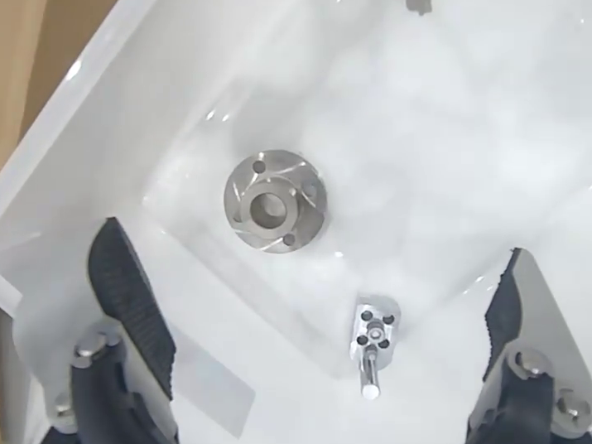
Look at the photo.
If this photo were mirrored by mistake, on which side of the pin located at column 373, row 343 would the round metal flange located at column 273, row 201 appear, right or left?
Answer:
right
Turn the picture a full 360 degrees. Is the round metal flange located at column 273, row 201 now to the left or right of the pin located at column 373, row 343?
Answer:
left
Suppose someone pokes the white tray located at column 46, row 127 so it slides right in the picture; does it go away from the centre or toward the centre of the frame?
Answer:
toward the centre
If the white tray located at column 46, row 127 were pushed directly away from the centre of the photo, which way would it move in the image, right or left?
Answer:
left
